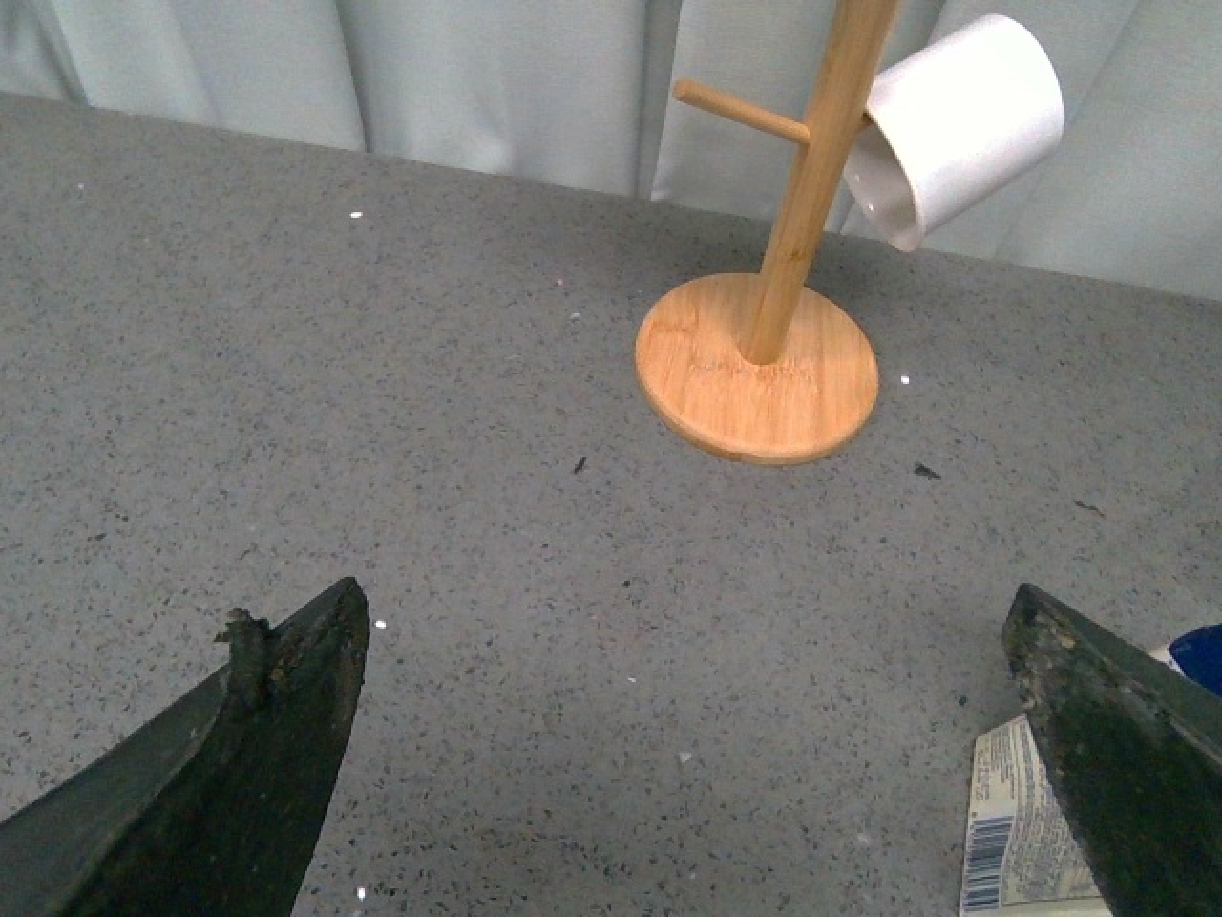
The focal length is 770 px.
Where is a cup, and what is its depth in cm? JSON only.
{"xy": [965, 113], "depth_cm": 29.2}
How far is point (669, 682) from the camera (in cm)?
31.1
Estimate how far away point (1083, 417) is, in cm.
41.8
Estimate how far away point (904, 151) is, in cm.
29.3
